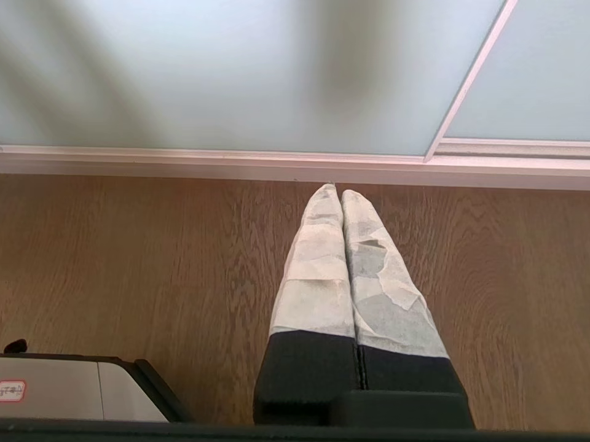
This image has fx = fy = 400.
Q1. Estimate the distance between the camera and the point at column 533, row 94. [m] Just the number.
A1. 0.543

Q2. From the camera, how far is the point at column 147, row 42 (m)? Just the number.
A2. 0.494

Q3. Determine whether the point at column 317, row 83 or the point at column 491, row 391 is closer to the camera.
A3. point at column 317, row 83

